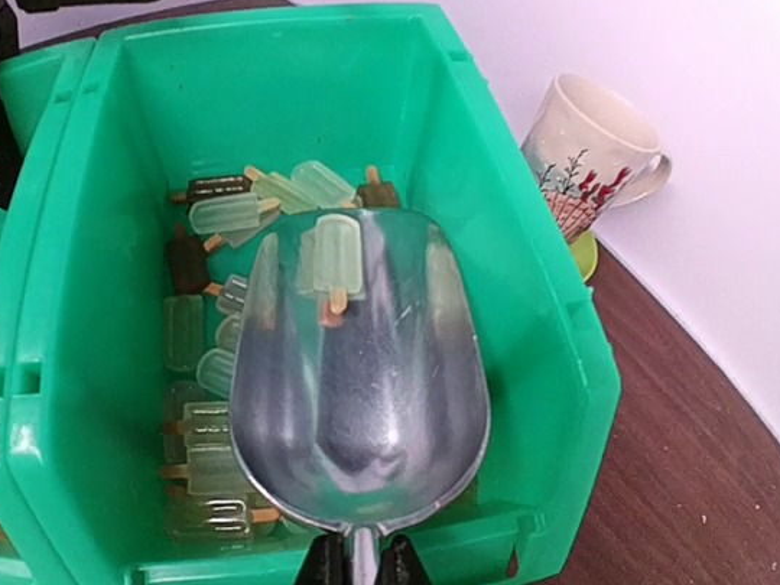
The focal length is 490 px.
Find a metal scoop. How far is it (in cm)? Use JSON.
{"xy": [358, 405], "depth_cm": 10.9}
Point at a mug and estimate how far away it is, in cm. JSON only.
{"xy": [594, 155], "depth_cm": 28.9}
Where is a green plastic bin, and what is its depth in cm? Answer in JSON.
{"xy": [353, 87], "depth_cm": 17.2}
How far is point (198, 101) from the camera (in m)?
0.16
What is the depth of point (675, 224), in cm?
39.5
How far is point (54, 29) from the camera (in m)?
0.44
